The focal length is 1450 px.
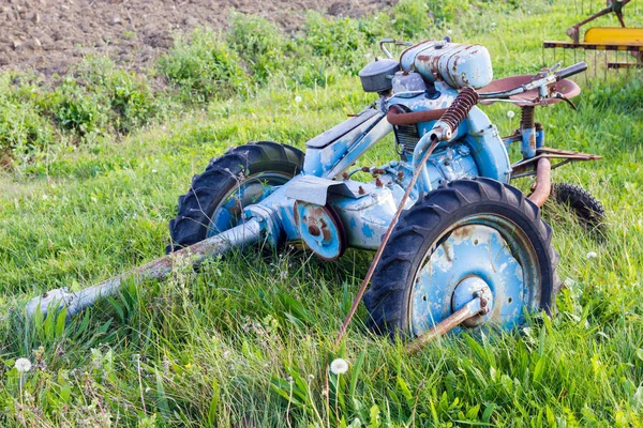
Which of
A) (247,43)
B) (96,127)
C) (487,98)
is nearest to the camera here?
(487,98)

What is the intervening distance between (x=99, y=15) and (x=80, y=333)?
14.1 metres

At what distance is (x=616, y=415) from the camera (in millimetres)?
4344

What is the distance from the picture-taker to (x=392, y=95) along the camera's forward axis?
682cm

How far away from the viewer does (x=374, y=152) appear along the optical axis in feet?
34.0

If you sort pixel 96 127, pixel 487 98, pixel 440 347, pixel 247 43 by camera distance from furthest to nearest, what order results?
pixel 247 43, pixel 96 127, pixel 487 98, pixel 440 347

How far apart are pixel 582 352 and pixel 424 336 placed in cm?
56

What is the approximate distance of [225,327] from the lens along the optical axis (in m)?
6.09

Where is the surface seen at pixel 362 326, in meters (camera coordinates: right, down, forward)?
(0.16, 0.43, 5.59)

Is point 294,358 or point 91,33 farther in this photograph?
point 91,33

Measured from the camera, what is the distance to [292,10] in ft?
69.3

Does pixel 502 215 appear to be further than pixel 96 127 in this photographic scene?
No

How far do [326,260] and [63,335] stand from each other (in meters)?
1.20

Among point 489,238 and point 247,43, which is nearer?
point 489,238

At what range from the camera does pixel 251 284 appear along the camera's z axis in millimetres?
6371

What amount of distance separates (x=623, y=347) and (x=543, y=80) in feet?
5.26

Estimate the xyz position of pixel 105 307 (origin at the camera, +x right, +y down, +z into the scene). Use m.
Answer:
(-0.93, 0.41, 6.29)

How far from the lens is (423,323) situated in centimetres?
536

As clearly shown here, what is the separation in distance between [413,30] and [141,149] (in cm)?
687

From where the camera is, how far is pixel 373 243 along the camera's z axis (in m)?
5.93

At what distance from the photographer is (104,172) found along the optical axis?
37.4ft

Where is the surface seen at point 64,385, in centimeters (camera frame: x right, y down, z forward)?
(-87, 59, 495)

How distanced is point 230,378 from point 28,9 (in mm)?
15162
